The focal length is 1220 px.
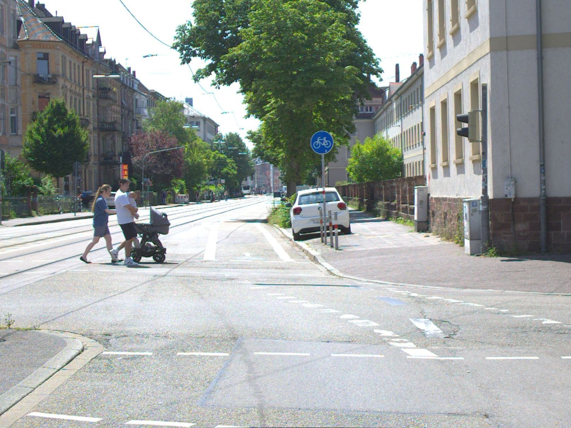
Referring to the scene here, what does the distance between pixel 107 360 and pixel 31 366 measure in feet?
2.87

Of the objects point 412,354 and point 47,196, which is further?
point 47,196

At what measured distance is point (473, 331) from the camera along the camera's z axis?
13.2 meters

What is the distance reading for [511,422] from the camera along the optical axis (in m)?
8.27

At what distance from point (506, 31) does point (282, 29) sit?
96.1ft

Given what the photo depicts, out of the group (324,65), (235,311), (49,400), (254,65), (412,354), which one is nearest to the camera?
(49,400)

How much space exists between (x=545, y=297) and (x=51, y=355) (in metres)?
8.97

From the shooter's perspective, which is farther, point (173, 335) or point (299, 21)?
point (299, 21)

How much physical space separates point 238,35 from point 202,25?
2495 millimetres

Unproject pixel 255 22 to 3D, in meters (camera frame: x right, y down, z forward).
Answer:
(-1.50, -9.46, 60.69)

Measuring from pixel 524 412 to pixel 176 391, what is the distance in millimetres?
2621

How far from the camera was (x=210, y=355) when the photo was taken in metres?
11.2

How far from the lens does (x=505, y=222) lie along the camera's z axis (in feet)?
76.0

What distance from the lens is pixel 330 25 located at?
51.6 m

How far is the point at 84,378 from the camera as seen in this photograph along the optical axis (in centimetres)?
996

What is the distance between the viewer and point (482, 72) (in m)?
25.5

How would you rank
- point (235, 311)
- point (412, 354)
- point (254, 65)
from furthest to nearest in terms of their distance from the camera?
point (254, 65) > point (235, 311) > point (412, 354)

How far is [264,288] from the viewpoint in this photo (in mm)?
18930

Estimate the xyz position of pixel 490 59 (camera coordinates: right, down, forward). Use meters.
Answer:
(4.09, -3.06, 24.34)

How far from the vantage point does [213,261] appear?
25.5 m

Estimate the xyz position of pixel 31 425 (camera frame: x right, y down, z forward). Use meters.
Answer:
(-1.66, 1.37, 8.00)

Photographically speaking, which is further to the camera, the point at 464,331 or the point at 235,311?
the point at 235,311

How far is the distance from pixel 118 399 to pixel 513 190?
15267 millimetres
